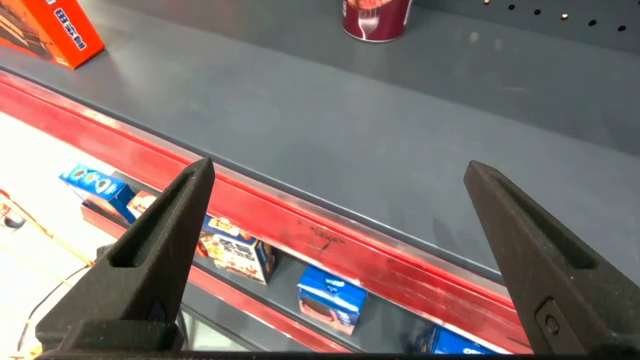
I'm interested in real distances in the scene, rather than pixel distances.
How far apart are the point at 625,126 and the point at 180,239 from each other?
0.39m

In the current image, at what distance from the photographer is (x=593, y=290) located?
70 millimetres

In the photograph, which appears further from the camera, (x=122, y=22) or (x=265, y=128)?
(x=122, y=22)

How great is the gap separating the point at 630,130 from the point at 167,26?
0.48m

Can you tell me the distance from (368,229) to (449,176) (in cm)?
8.5

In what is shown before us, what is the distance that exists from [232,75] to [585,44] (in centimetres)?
37.5

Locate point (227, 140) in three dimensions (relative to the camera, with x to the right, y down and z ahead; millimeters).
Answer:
(-75, -33, 271)

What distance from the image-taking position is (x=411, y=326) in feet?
1.73

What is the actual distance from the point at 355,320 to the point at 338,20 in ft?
1.32

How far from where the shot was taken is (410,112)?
0.977 ft

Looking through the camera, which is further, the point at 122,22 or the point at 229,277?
the point at 229,277

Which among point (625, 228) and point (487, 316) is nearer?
point (487, 316)

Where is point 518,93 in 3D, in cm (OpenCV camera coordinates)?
(19.7, -8.5, 31.9)

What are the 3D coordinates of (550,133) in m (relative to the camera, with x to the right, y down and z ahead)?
(0.208, -0.041, 0.290)

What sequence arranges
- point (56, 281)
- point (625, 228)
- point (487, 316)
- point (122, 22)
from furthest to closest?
point (56, 281) > point (122, 22) > point (625, 228) > point (487, 316)

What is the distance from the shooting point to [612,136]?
0.953ft

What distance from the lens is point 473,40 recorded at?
1.193 ft

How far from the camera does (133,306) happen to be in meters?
0.07

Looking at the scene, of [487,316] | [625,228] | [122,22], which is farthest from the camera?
[122,22]

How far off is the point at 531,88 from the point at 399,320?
39.2 cm

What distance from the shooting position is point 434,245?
0.22m

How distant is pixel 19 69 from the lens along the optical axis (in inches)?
12.18

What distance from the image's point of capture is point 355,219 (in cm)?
23.7
